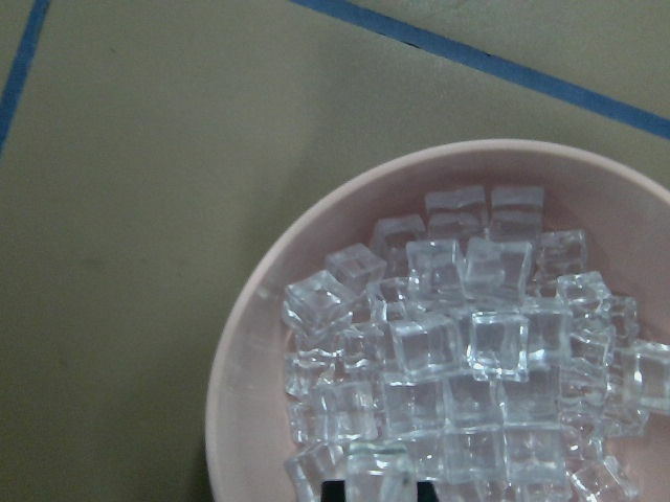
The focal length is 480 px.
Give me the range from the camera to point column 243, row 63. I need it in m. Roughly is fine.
0.26 metres
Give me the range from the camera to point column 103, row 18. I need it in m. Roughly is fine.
0.26 metres
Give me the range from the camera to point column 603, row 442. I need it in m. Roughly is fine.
0.21 metres
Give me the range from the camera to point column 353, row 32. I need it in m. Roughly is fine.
0.26 metres
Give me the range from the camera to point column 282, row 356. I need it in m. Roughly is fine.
0.22 metres
